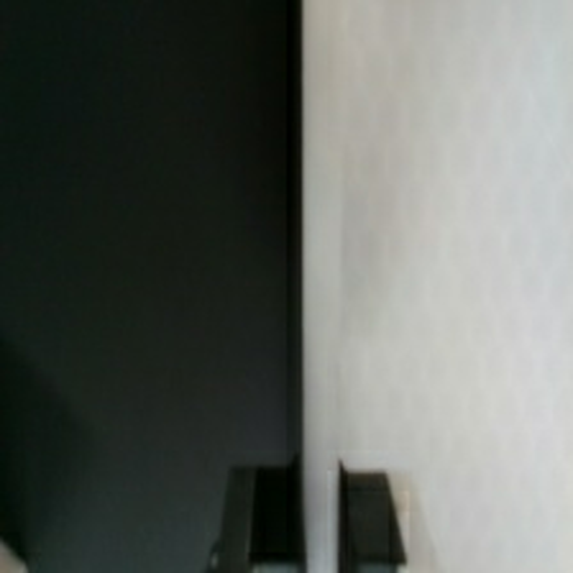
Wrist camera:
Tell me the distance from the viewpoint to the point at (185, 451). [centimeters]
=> approx. 11.2 cm
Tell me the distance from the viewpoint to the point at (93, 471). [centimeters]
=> approx. 11.5 cm
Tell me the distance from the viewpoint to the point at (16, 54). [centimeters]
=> approx. 9.9 cm
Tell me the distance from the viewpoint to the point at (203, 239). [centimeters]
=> approx. 10.3 cm
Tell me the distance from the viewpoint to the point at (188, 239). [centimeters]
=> approx. 10.4 cm
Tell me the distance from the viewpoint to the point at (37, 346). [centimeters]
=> approx. 11.0 cm
